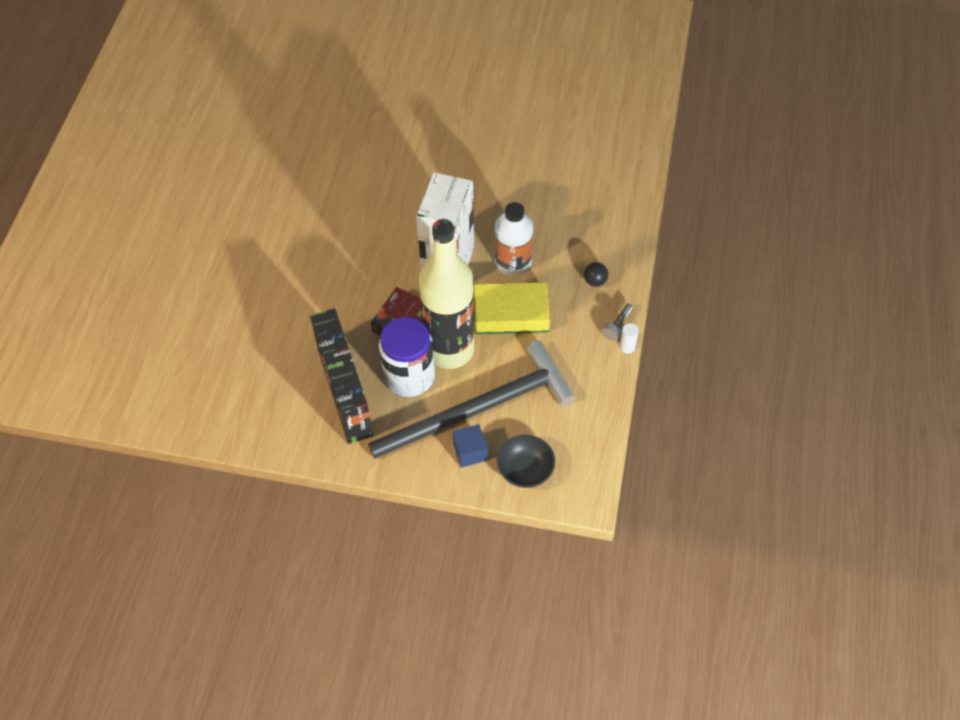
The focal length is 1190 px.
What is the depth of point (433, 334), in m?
1.76
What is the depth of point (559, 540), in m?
2.55
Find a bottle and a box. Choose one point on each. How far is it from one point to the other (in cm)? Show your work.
Bottle: pixel (447, 299), depth: about 166.8 cm
Box: pixel (342, 376), depth: about 170.8 cm
Offset in the image plane: about 18.6 cm
Depth offset = 170.8 - 166.8 = 4.0 cm
Total distance = sqrt(offset in the image plane^2 + depth offset^2) = sqrt(18.6^2 + 4.0^2) = 19.0 cm
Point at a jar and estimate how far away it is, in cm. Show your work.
Location: (407, 356)
Edge pixels: (401, 317), (412, 395)
Apparent size = sqrt((412 - 401)^2 + (395 - 317)^2) = 79 px
Actual size: about 12.3 cm
Distance = focal length * actual size / apparent size = 1190 * 12.3 / 79 = 185.3 cm
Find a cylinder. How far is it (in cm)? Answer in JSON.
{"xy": [629, 338], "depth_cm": 180.3}
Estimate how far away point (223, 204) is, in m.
2.00
